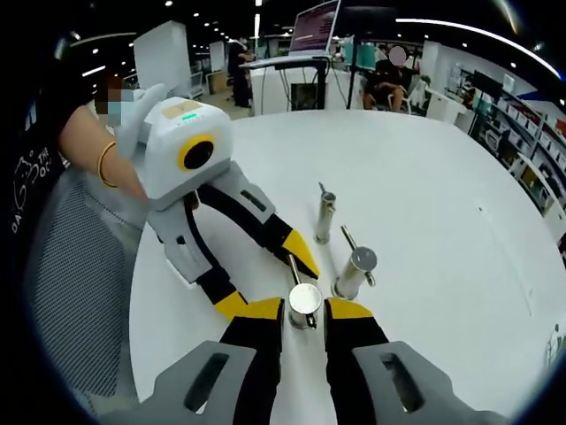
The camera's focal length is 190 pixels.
Q1. In the actual world, the point at x=282, y=225 is how far from the point at x=327, y=166? Reply in plain English.
A1. Estimated: 17.5cm.

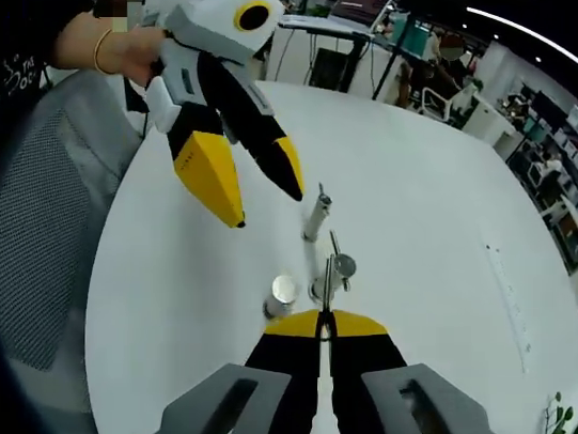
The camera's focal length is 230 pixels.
Q2. In the actual world, the point at x=286, y=68 is how far from the point at x=483, y=236? Reply in plain English.
A2. Estimated: 194.4cm.

